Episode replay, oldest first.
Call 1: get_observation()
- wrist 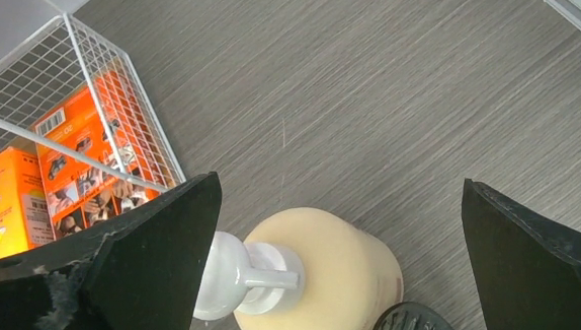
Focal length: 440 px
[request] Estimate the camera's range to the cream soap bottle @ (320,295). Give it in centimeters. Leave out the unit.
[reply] 20.6
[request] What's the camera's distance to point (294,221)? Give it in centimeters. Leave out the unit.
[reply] 22.8
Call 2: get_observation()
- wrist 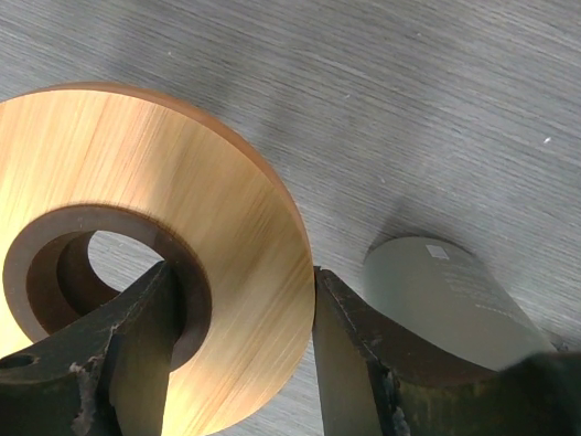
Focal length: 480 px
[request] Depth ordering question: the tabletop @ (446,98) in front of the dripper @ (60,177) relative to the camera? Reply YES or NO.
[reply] NO
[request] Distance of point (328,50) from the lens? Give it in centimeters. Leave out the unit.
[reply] 27.0
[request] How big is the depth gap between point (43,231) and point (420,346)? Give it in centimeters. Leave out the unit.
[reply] 3.6
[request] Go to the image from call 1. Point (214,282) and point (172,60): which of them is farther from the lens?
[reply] point (172,60)
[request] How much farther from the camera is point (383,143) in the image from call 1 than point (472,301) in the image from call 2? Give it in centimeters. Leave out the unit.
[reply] 13.7
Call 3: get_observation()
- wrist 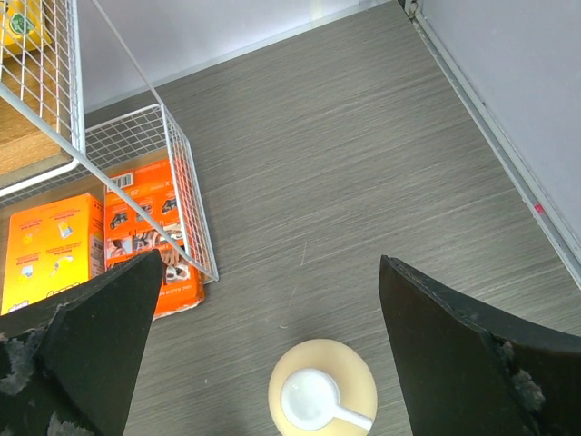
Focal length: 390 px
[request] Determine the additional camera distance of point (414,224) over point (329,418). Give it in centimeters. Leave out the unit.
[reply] 22.7
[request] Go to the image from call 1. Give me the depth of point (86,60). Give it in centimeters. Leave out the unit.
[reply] 41.1
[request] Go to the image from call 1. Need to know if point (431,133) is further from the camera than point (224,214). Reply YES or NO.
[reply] NO
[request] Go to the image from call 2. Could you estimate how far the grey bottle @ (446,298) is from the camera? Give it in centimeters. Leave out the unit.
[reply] 21.1
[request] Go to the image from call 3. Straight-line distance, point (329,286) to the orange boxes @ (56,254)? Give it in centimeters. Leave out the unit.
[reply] 29.7
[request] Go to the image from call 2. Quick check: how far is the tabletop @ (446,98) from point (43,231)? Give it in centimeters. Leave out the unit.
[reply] 22.5
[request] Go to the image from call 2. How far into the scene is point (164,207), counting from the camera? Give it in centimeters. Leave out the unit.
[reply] 12.1
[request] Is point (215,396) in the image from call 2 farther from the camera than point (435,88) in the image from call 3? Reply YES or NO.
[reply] NO
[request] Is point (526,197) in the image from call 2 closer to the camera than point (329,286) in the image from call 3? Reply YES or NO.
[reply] YES
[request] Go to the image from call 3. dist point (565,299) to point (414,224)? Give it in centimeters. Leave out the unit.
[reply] 15.3
